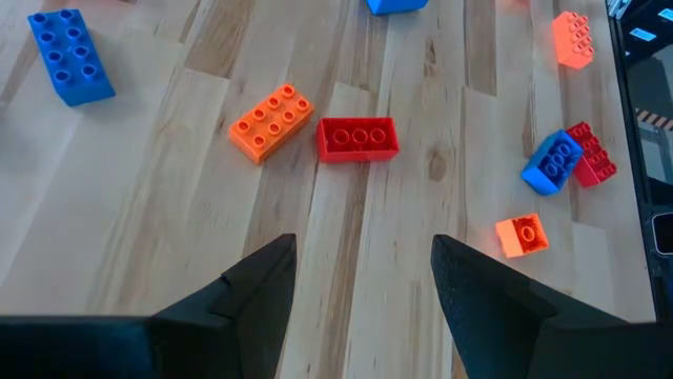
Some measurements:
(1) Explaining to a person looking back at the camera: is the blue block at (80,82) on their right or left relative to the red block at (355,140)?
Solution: right
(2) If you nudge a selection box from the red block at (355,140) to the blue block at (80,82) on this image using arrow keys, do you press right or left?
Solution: left
